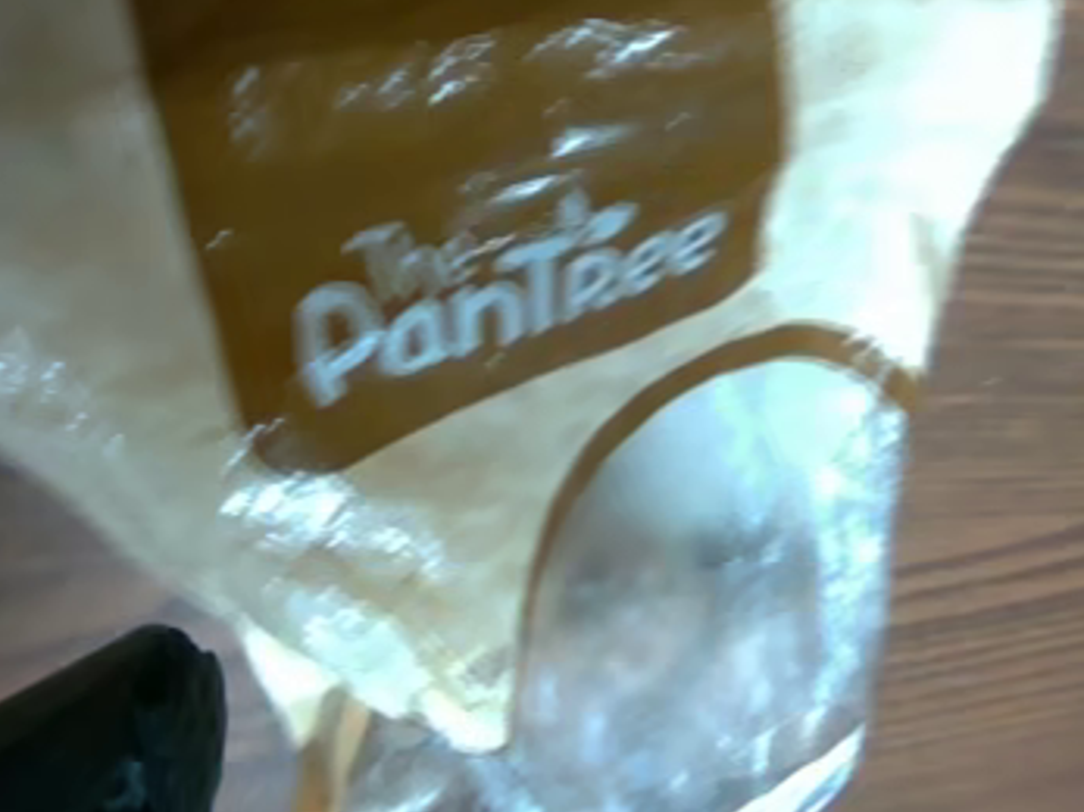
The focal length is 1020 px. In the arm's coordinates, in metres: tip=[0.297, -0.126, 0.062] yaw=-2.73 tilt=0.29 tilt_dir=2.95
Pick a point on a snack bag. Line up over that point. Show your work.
Snack bag: pixel (376, 204)
Where the gripper would land: (563, 336)
Offset right in the picture ≈ -0.022 m
Offset up in the picture ≈ 0.023 m
Picture right, in the arm's axes = (cos(yaw), sin(yaw)) = (cos(-2.73), sin(-2.73)) = (-0.916, -0.400)
Picture up, in the arm's axes = (-sin(yaw), cos(yaw)) = (0.400, -0.916)
Move = offset right × picture right + offset up × picture up = -0.022 × (-0.916, -0.400) + 0.023 × (0.400, -0.916) = (0.029, -0.012) m
Target = tip + move = (0.297, -0.126) + (0.029, -0.012) = (0.326, -0.138) m
Distance to move = √(0.029² + (-0.012)²) = 0.031 m
Lined up before the move (within 0.02 m)? 0.031 ≥ 0.02, so no
